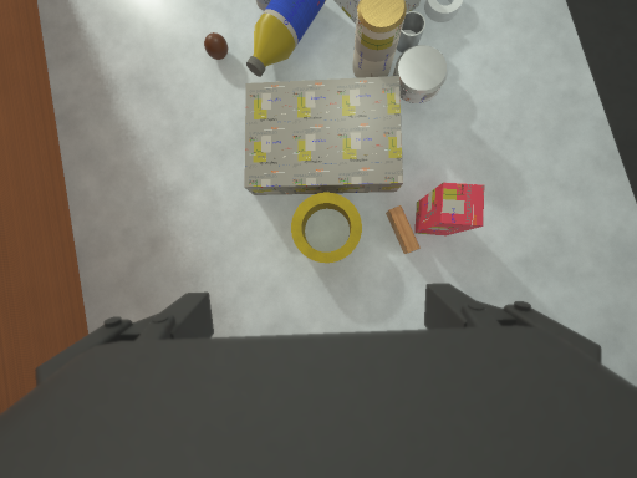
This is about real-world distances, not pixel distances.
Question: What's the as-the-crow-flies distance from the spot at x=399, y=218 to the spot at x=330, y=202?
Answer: 11.3 centimeters

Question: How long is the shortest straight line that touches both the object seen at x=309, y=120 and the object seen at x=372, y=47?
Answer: 1.9 centimeters

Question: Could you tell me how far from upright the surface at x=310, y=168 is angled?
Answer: 90 degrees

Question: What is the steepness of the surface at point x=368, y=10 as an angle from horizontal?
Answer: 1 degree

